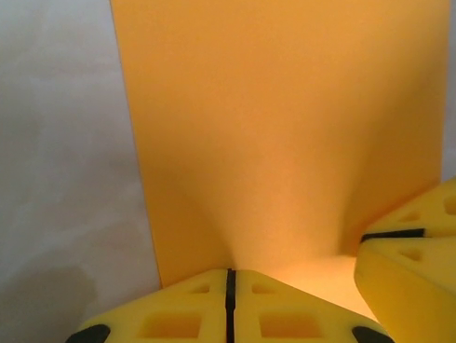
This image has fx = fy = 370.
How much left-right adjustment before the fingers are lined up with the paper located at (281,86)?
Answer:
Estimate: 13 mm to the right.
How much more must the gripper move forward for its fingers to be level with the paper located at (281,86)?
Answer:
About 21 mm, forward only.
